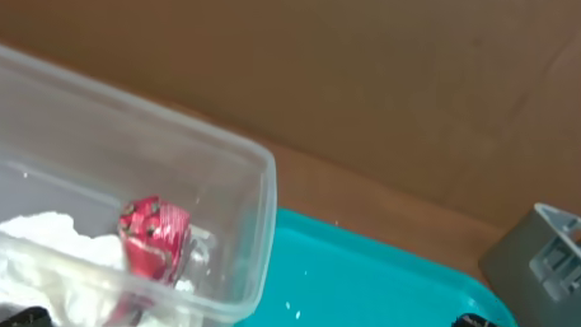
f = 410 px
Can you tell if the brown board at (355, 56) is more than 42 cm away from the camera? yes
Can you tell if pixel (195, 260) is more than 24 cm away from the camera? yes
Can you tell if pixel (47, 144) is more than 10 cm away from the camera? yes
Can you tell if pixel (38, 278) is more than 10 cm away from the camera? yes
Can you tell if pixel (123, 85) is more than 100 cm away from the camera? no
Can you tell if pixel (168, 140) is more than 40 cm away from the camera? no
